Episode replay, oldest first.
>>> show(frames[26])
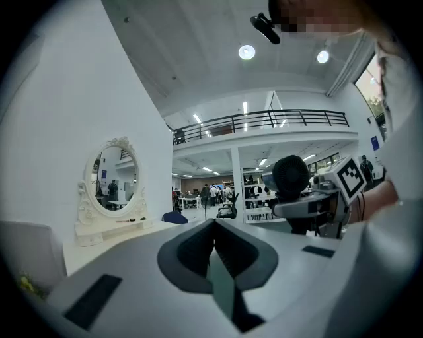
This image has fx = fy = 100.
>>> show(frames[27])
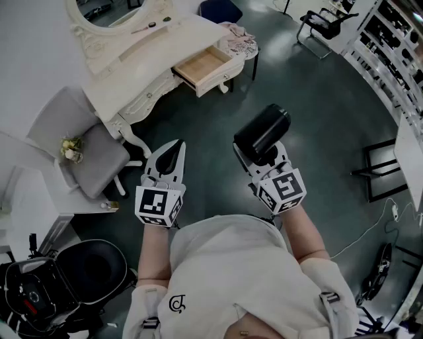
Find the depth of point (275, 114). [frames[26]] Roughly 9.4ft
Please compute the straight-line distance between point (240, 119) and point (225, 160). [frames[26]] Roughly 5.6ft
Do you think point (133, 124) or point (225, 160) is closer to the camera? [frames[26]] Point (133, 124)
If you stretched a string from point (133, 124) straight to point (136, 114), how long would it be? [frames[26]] Roughly 0.5ft
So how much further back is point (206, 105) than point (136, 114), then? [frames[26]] Roughly 11.2ft
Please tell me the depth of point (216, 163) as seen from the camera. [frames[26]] Roughly 15.4ft
